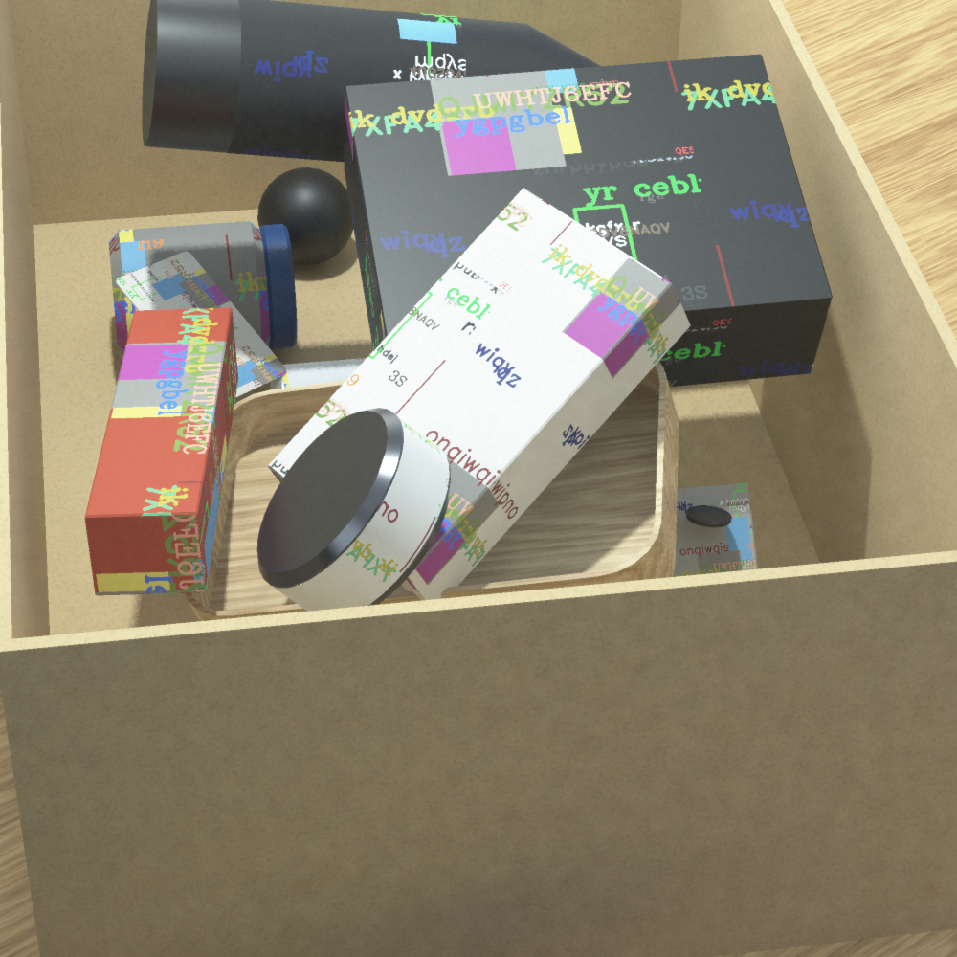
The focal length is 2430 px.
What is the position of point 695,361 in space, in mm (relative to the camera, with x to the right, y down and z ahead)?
(100, -54, 1119)

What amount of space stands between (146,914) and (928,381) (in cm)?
39.8

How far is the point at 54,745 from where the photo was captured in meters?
0.902

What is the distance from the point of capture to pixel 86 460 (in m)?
1.288

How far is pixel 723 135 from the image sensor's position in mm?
1144

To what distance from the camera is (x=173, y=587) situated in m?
1.007

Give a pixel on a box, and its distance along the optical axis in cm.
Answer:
(615, 173), 112.7 cm

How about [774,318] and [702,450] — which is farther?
[702,450]

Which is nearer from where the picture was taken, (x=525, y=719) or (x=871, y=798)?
(x=525, y=719)

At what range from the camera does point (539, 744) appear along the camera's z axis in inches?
37.15

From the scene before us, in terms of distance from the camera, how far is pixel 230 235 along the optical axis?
1320 mm

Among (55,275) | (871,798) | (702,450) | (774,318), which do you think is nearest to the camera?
(871,798)

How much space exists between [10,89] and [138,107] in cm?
14.6

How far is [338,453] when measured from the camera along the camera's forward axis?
981 mm

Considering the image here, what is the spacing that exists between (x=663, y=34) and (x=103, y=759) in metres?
0.692

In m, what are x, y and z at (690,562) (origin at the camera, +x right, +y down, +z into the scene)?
(0.099, 0.039, 1.132)

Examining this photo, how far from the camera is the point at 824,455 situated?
1.214 metres

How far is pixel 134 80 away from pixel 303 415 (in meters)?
0.346
